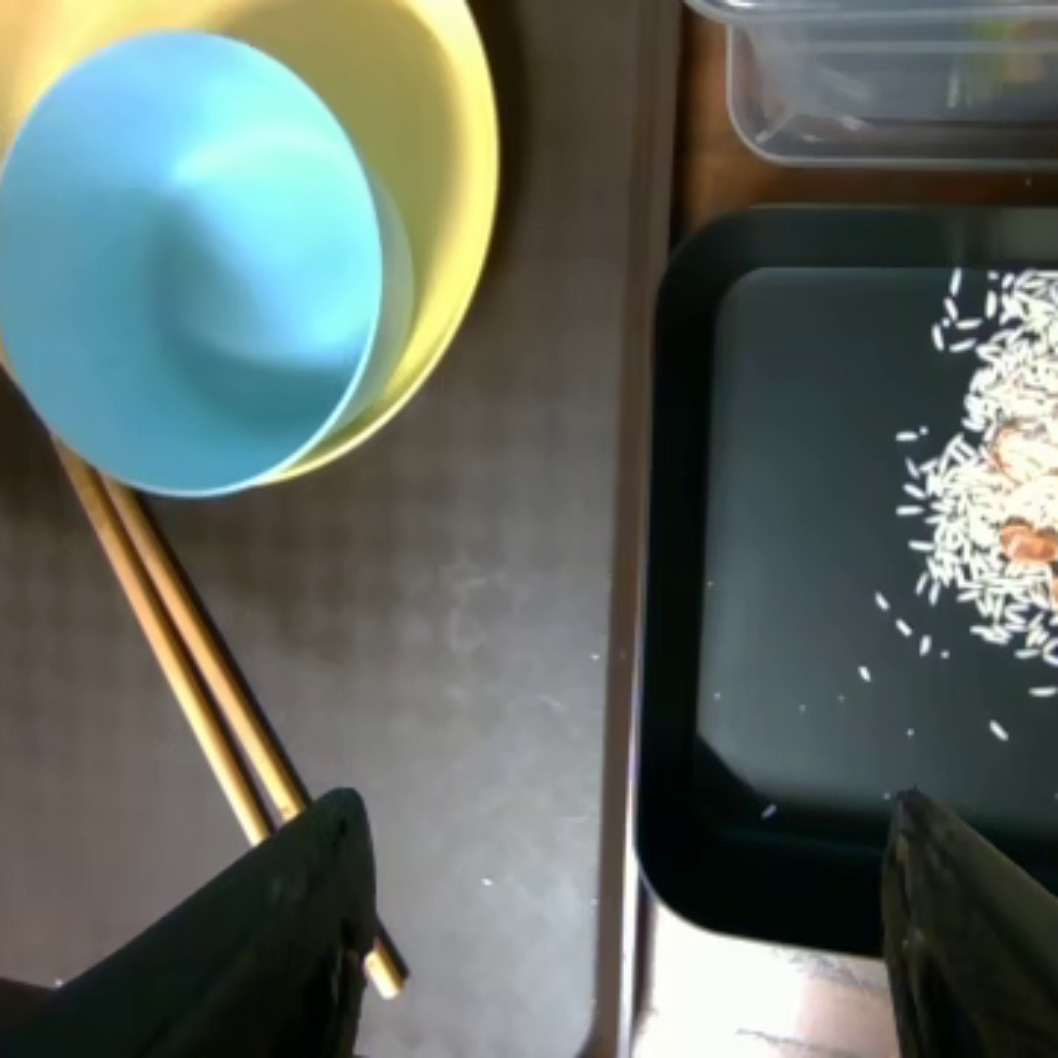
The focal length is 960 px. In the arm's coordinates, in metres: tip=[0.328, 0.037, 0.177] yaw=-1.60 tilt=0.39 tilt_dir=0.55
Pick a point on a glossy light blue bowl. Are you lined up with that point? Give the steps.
Glossy light blue bowl: pixel (186, 263)
Going straight down, the gripper lands at: (758, 581)
Error right in the image ≈ -0.181 m
Error up in the image ≈ 0.094 m
Image right, in the arm's axes = (cos(yaw), sin(yaw)) = (cos(-1.60), sin(-1.60)) = (-0.029, -1.000)
Image up, in the arm's axes = (-sin(yaw), cos(yaw)) = (1.000, -0.029)
Move = error right × image right + error up × image up = -0.181 × (-0.029, -1.000) + 0.094 × (1.000, -0.029) = (0.099, 0.178) m
Target = tip + move = (0.328, 0.037) + (0.099, 0.178) = (0.427, 0.215) m
Length of the move = √(0.099² + 0.178²) = 0.204 m
Lined up (within 0.02 m)? 0.204 ≥ 0.02, so no
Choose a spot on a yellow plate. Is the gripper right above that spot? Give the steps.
Yellow plate: pixel (386, 54)
Going straight down, the gripper lands at: (758, 581)
Error right in the image ≈ -0.110 m
Error up in the image ≈ 0.151 m
Image right, in the arm's axes = (cos(yaw), sin(yaw)) = (cos(-1.60), sin(-1.60)) = (-0.029, -1.000)
Image up, in the arm's axes = (-sin(yaw), cos(yaw)) = (1.000, -0.029)
Move = error right × image right + error up × image up = -0.110 × (-0.029, -1.000) + 0.151 × (1.000, -0.029) = (0.154, 0.106) m
Target = tip + move = (0.328, 0.037) + (0.154, 0.106) = (0.482, 0.143) m
Length of the move = √(0.154² + 0.106²) = 0.187 m
Lined up (within 0.02 m)? 0.187 ≥ 0.02, so no
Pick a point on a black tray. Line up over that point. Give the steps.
Black tray: pixel (797, 368)
Going straight down, the gripper lands at: (758, 581)
Error right in the image ≈ 0.009 m
Error up in the image ≈ 0.060 m
Image right, in the arm's axes = (cos(yaw), sin(yaw)) = (cos(-1.60), sin(-1.60)) = (-0.029, -1.000)
Image up, in the arm's axes = (-sin(yaw), cos(yaw)) = (1.000, -0.029)
Move = error right × image right + error up × image up = 0.009 × (-0.029, -1.000) + 0.060 × (1.000, -0.029) = (0.060, -0.011) m
Target = tip + move = (0.328, 0.037) + (0.060, -0.011) = (0.388, 0.026) m
Length of the move = √(0.060² + (-0.011)²) = 0.061 m
Already lined up (within 0.02 m)? 0.061 ≥ 0.02, so no
